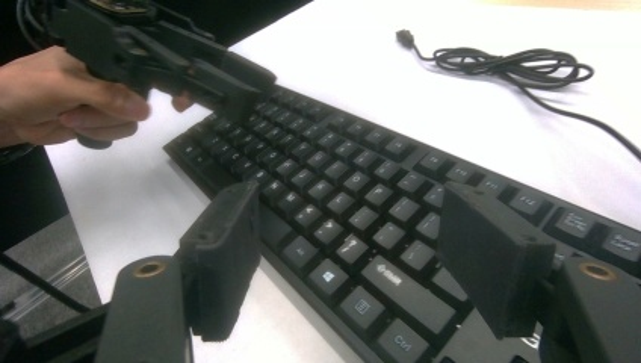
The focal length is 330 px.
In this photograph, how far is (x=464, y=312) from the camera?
5.67 inches

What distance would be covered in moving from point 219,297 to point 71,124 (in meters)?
0.24

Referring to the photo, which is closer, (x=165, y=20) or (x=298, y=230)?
(x=298, y=230)

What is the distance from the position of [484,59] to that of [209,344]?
1.037 feet

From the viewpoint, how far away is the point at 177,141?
30.9cm

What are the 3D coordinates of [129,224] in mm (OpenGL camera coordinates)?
(-157, -36, -269)

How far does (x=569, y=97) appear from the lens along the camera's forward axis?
25.2 centimetres

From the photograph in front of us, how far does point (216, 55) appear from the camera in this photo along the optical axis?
23.9 cm

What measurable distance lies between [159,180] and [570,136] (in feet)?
1.09

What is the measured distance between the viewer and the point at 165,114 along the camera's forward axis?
39.5cm

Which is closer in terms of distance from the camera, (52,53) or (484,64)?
(52,53)

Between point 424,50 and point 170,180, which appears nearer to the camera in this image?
point 170,180

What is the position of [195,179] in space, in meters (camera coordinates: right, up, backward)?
(-0.101, 0.002, -0.266)

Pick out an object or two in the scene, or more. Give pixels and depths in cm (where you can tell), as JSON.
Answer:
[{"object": "coiled cable", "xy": [513, 64]}, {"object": "keys", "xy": [363, 220], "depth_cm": 18.9}]

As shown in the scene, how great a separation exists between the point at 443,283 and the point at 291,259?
0.265ft

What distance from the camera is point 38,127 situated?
9.52 inches

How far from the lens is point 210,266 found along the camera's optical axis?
0.07 metres

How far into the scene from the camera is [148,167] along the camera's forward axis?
32.3 cm
